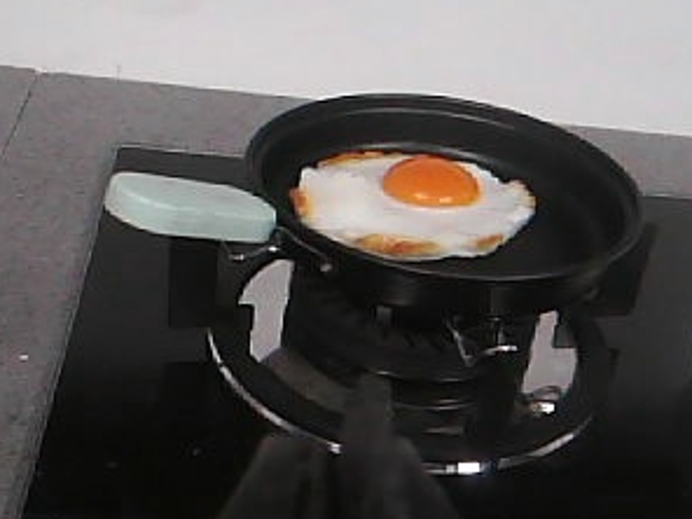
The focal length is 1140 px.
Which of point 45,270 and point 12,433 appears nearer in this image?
point 12,433

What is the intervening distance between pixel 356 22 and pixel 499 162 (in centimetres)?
22.4

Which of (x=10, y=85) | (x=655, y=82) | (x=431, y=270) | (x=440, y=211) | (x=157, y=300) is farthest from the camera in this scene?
(x=655, y=82)

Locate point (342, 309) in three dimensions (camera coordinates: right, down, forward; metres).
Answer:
(-0.001, 0.021, 0.473)

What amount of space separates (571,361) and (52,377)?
222 millimetres

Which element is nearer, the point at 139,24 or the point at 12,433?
the point at 12,433

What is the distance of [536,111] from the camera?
29.73 inches

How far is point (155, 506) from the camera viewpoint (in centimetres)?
41.4

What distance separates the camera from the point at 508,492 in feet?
1.450

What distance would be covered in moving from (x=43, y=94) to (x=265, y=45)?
0.139 metres

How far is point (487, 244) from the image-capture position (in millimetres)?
458

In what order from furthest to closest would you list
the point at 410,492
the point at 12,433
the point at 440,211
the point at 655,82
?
the point at 655,82 > the point at 440,211 > the point at 12,433 > the point at 410,492

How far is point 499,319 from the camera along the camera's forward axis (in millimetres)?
426

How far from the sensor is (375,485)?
10.0 centimetres

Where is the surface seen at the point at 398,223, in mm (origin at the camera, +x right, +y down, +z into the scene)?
(21, -15, 460)

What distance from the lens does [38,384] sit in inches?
18.43

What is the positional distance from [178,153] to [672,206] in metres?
0.288

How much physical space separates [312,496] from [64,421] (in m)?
0.364

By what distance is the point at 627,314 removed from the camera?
53.7 centimetres

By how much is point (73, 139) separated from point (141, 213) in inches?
11.99

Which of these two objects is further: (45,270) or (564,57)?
(564,57)

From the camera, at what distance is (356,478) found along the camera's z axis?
107 mm

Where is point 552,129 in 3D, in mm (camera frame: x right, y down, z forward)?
(95, -59, 525)
